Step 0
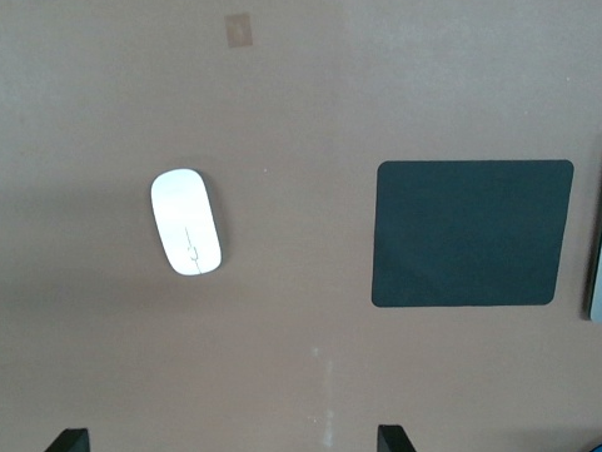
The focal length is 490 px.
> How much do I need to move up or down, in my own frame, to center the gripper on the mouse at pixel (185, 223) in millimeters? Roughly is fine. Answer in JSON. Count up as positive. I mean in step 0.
{"up_mm": 62}
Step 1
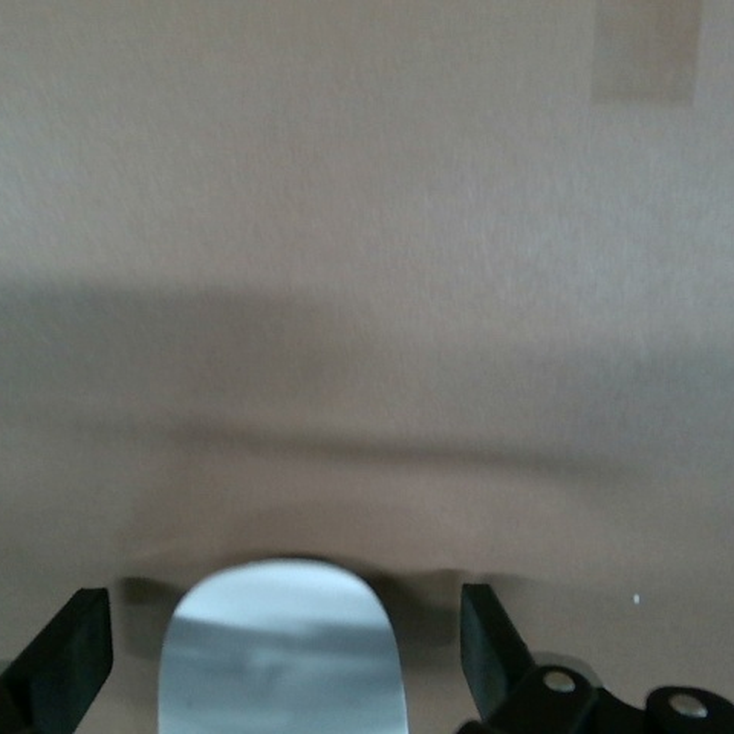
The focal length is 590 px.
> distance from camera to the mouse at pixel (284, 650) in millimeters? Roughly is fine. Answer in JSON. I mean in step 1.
{"answer_mm": 146}
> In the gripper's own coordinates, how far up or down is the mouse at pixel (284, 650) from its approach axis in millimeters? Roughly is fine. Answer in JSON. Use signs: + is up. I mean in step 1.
{"up_mm": -5}
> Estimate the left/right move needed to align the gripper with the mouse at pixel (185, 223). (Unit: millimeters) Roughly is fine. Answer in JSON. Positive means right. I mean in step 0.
{"right_mm": -74}
